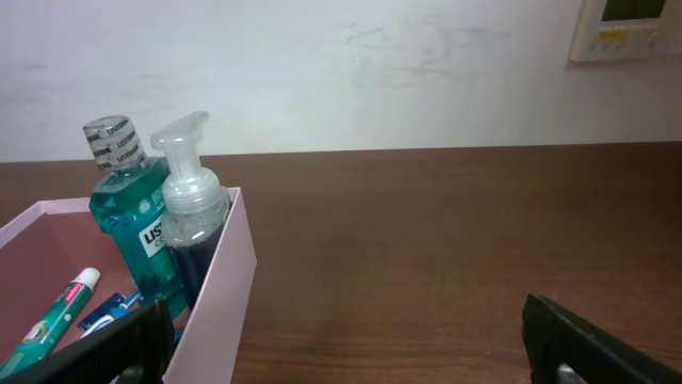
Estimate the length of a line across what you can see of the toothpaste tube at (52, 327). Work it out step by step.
Physical size ≈ 2.3 cm
Edge pixels: (41, 318), (62, 335)
Apparent size = √((62 - 41)² + (335 - 318)²) = 27 px
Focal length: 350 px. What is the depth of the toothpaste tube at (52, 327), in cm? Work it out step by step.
Depth = focal length × physical size / apparent size = 350 × 2.3 / 27 = 29.8 cm
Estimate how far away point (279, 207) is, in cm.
47.0
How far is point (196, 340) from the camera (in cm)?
20.2
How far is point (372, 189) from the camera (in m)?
0.501
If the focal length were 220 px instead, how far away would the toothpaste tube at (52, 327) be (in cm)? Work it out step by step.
Depth = focal length × physical size / apparent size = 220 × 2.3 / 27 = 18.7 cm
